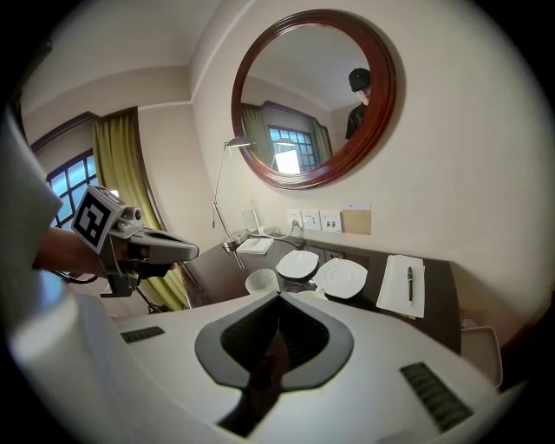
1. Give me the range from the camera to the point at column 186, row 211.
Depth: 112.9 cm.
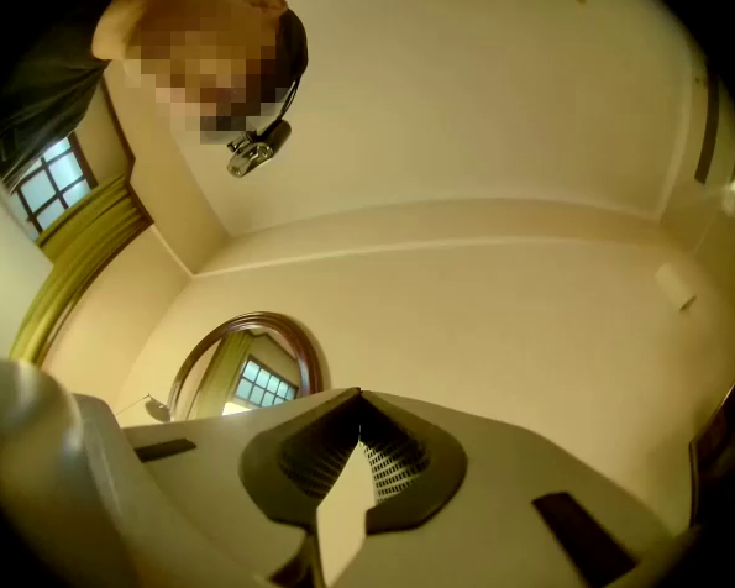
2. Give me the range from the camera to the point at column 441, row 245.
Depth: 78.2 cm.
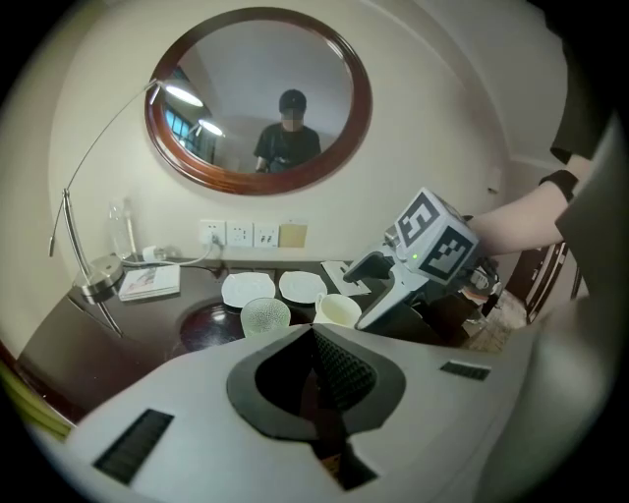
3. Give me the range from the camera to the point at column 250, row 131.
Depth: 37.0 cm.
